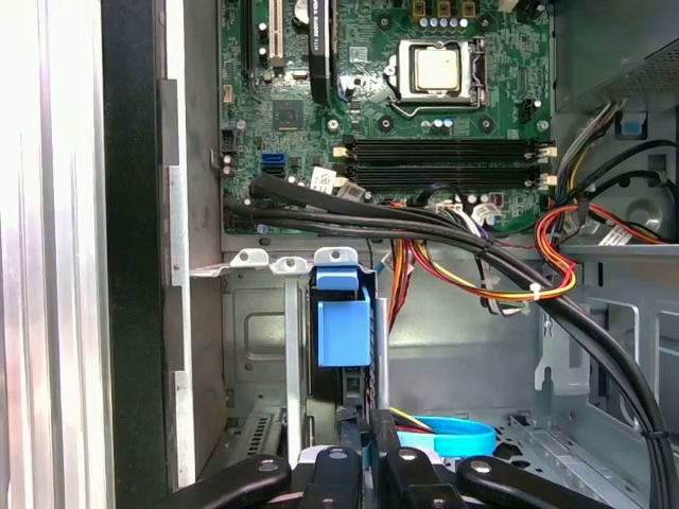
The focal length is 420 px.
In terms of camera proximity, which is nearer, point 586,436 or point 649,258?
point 649,258

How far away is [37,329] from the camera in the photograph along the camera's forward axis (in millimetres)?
317

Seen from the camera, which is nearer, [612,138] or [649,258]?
[649,258]

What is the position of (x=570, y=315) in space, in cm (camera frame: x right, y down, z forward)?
(12.7, 3.1, 22.9)

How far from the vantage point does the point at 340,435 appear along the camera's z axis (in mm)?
165

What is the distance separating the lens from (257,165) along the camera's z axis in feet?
0.999

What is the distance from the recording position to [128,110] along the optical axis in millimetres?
147

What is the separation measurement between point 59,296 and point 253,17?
9.99 inches

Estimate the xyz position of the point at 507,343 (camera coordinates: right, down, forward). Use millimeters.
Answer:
(134, 67, 334)

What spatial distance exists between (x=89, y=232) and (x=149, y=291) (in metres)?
0.211

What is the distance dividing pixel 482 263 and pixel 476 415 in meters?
0.141

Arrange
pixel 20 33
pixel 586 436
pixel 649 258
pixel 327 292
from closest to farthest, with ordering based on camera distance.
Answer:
pixel 327 292, pixel 649 258, pixel 586 436, pixel 20 33

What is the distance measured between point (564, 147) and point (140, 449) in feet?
1.114

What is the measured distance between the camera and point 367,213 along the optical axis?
239 mm

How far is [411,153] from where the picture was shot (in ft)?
0.997

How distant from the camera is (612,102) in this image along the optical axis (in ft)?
0.992

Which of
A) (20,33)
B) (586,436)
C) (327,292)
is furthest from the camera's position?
(20,33)

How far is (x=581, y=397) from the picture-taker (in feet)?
0.935

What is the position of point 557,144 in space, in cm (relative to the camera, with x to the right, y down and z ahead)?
(17.0, -9.0, 32.4)

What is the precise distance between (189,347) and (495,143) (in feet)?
0.844

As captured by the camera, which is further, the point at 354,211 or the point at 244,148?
the point at 244,148

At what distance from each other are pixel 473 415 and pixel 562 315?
0.133 metres

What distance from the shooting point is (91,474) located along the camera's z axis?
324mm
